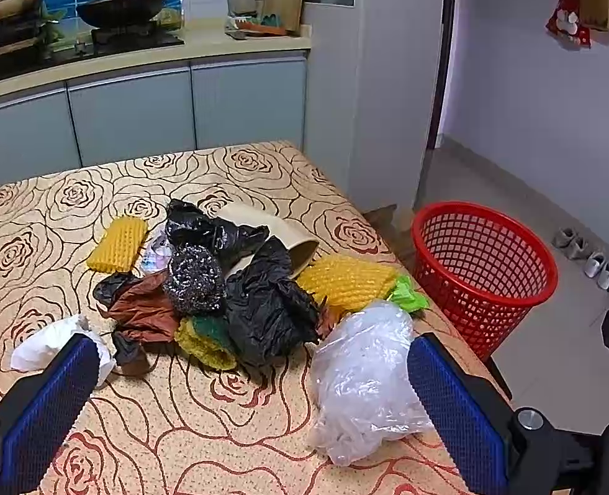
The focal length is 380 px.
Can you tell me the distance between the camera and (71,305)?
1.006ft

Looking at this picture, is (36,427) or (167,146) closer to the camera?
(36,427)

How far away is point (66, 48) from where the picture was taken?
100.0 cm

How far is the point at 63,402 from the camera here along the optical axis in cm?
7.8

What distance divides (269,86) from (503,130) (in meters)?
1.602

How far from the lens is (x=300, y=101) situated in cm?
120.2

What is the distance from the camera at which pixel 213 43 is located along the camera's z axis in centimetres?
96.9

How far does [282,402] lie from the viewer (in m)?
0.260

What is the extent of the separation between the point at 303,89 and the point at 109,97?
61.2 cm

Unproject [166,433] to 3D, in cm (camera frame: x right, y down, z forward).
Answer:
(-9.0, 12.9, 22.8)

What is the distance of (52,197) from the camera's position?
17.88 inches

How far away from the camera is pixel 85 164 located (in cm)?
97.6

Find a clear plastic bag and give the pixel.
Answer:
[367, 389]

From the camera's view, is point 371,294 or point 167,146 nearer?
point 371,294

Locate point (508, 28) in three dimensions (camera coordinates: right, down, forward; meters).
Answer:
(1.212, -1.203, 1.698)

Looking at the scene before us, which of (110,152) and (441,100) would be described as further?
(441,100)

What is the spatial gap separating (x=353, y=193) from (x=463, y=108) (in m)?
1.563

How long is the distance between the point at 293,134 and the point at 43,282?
3.476 feet

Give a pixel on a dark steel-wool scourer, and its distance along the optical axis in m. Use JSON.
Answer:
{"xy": [196, 279], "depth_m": 0.253}

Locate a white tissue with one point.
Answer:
(48, 348)
